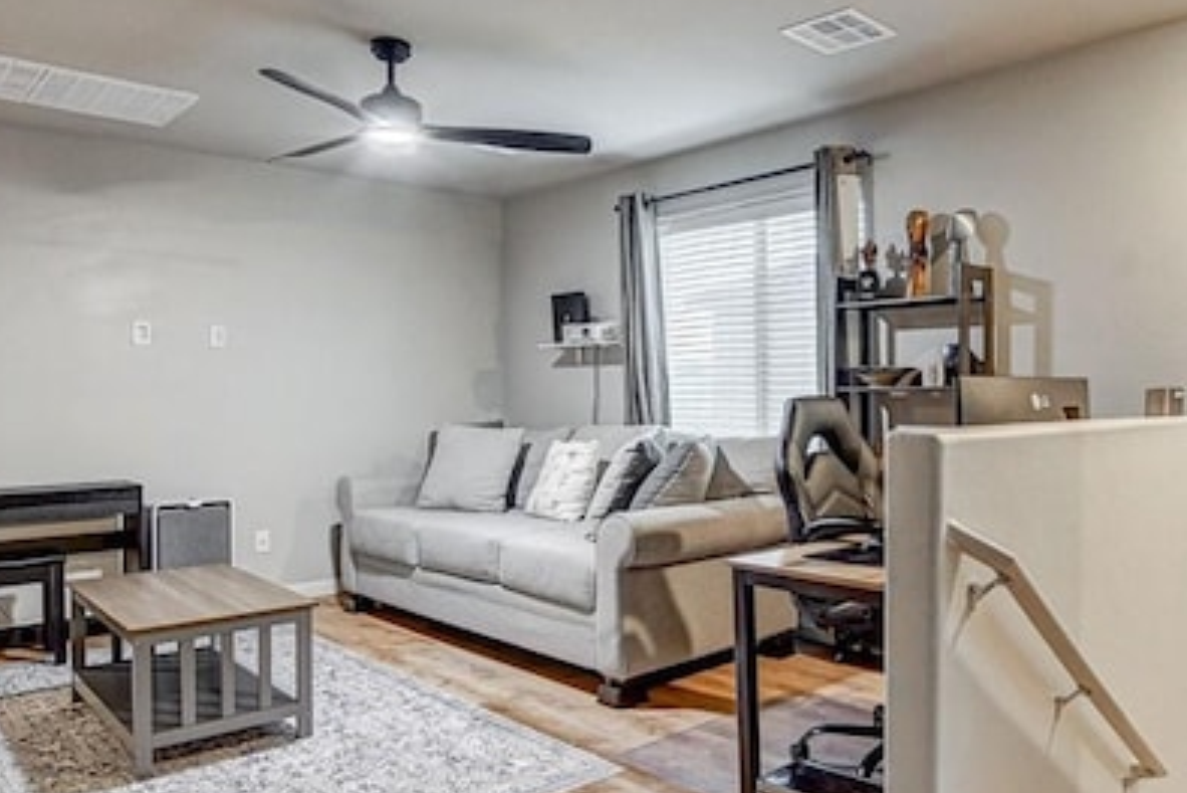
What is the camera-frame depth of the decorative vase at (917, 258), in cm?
395.9
